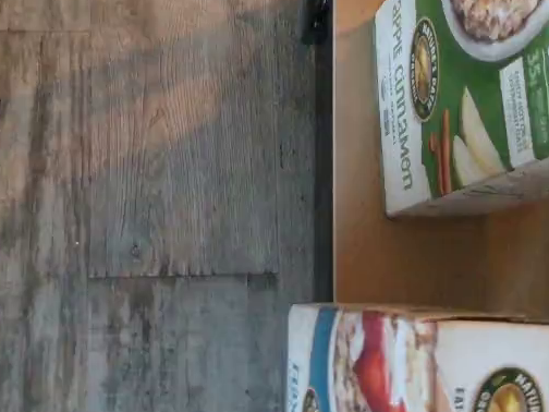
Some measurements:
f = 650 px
> Depth reading at pixel (254, 168)? (in inches) Tell me briefly.
From the viewpoint of this photo, pixel (254, 168) is 18.8 inches away.
> Tell me how far into the scene pixel (66, 51) sits, measured from the camera. (in inches) Tell me briefly.
The z-distance from the camera to pixel (66, 51) is 18.7 inches.
> From where this photo was taken, how far away is pixel (235, 12)? (in inches) Tell me briefly.
In this image, the depth of pixel (235, 12) is roughly 19.4 inches.
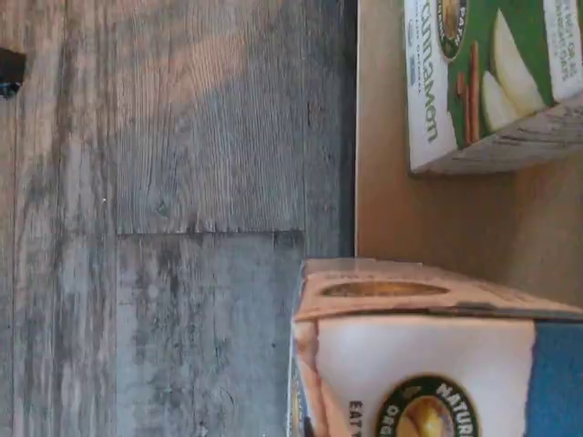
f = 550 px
> Depth reading at pixel (455, 78)? (in inches) Tell me briefly.
From the viewpoint of this photo, pixel (455, 78) is 9.4 inches away.
> Tell me how far into the scene pixel (206, 213) sits, measured from the camera. (in inches) Tell me briefly.
The z-distance from the camera to pixel (206, 213) is 15.4 inches.
> From where this photo was taken, how far away is pixel (449, 77)? (in inches) Tell me briefly.
In this image, the depth of pixel (449, 77) is roughly 9.6 inches.
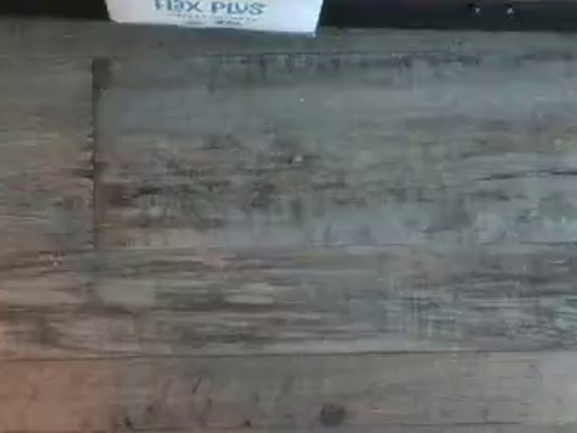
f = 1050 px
> Depth reading at pixel (544, 270)? (in inches) Tell me briefly.
From the viewpoint of this photo, pixel (544, 270) is 28.2 inches away.
> Tell me how far into the scene pixel (28, 42) sits, measured from the camera. (in inches) Tell me briefly.
The z-distance from the camera to pixel (28, 42) is 28.3 inches.
> From where this photo was taken, how far away is pixel (342, 207)? (in inches) Tell me briefly.
In this image, the depth of pixel (342, 207) is roughly 28.2 inches.
